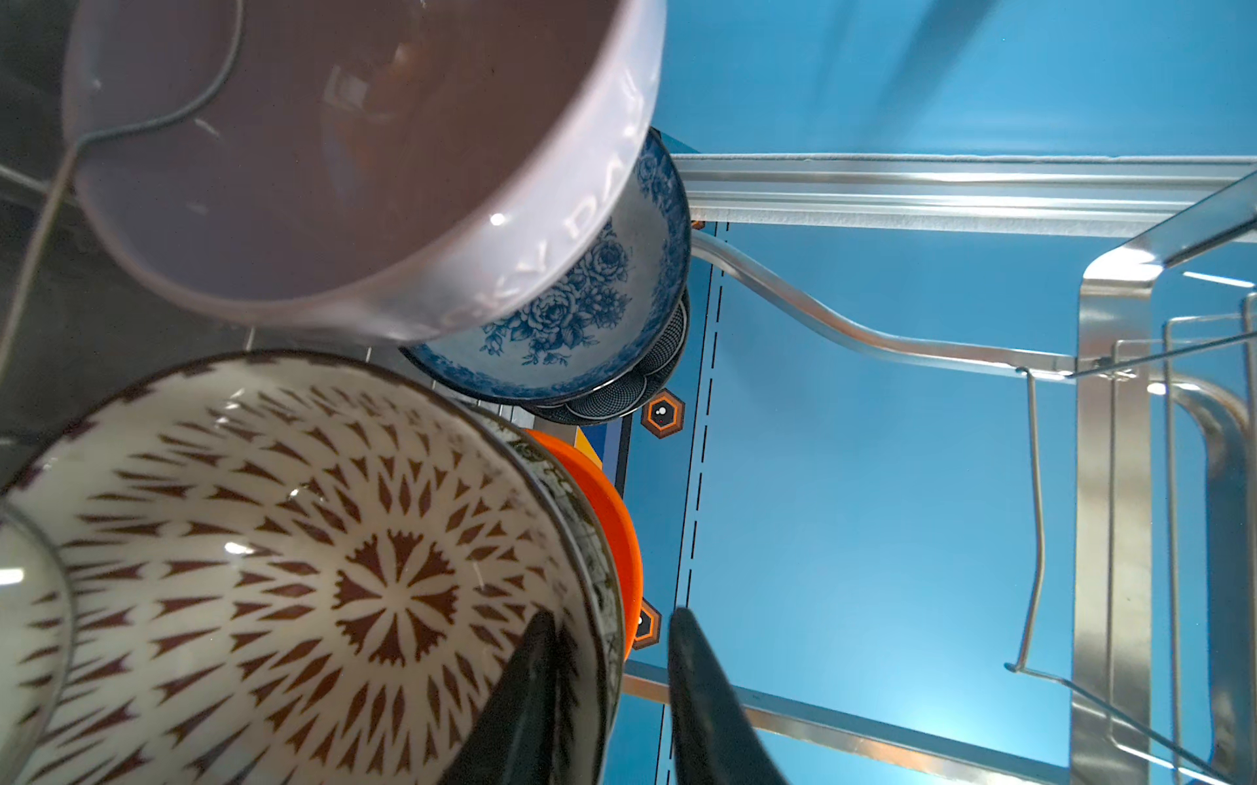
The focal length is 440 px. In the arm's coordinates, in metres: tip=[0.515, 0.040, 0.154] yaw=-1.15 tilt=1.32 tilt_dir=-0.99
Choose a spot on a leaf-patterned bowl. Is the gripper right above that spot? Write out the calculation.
Leaf-patterned bowl: pixel (316, 551)
Spot straight below the gripper: (304, 561)
Offset right in the picture ≈ 0.004 m
Offset up in the picture ≈ 0.001 m
Picture right, in the arm's axes = (cos(yaw), sin(yaw)) = (cos(-1.15), sin(-1.15)) = (0.408, -0.913)
Picture up, in the arm's axes = (-sin(yaw), cos(yaw)) = (0.913, 0.408)
Move = offset right × picture right + offset up × picture up = 0.004 × (0.408, -0.913) + 0.001 × (0.913, 0.408) = (0.003, -0.003) m
Goal = tip + move = (0.515, 0.040) + (0.003, -0.003) = (0.518, 0.037) m
Distance to move = √(0.003² + (-0.003)²) = 0.004 m
Lined up (within 0.02 m)? 0.004 < 0.02, so yes
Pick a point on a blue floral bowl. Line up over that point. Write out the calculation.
Blue floral bowl: pixel (582, 333)
Spot straight below the gripper: (304, 561)
Offset right in the picture ≈ 0.109 m
Offset up in the picture ≈ 0.036 m
Picture right, in the arm's axes = (cos(yaw), sin(yaw)) = (cos(-1.15), sin(-1.15)) = (0.408, -0.913)
Picture up, in the arm's axes = (-sin(yaw), cos(yaw)) = (0.913, 0.408)
Move = offset right × picture right + offset up × picture up = 0.109 × (0.408, -0.913) + 0.036 × (0.913, 0.408) = (0.077, -0.085) m
Goal = tip + move = (0.515, 0.040) + (0.077, -0.085) = (0.592, -0.045) m
Distance to move = √(0.077² + (-0.085)²) = 0.115 m
Lined up to begin with (within 0.02 m)? 0.115 ≥ 0.02, so no
